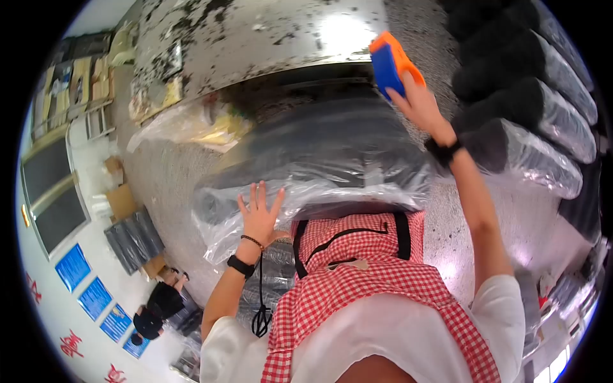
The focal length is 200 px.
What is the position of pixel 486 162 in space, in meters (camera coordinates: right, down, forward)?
(0.595, -0.122, 0.478)

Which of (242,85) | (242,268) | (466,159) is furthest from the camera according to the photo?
(242,85)

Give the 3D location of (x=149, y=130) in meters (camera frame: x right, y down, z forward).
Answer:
(-0.655, -0.267, 0.528)

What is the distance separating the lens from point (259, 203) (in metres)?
0.45

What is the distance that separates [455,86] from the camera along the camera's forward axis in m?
0.86

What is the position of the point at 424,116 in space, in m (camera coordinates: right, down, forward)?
(0.189, -0.141, 0.281)

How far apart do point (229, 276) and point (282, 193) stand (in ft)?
0.74

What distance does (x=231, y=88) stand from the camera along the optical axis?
3.767 ft

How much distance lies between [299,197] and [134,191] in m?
3.03

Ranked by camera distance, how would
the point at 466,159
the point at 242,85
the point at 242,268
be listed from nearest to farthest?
the point at 466,159
the point at 242,268
the point at 242,85

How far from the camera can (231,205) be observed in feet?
1.62

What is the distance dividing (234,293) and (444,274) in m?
2.02

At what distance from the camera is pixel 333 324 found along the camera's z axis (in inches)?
7.30

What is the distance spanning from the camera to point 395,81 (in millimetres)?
291

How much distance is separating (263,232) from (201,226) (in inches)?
11.04

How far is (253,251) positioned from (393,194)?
0.34 metres

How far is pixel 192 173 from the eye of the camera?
157.7cm

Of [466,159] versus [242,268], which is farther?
[242,268]

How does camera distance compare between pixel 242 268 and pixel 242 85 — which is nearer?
pixel 242 268

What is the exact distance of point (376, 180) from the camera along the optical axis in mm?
441

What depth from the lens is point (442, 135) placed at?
0.27m

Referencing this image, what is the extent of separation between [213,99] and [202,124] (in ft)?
0.43
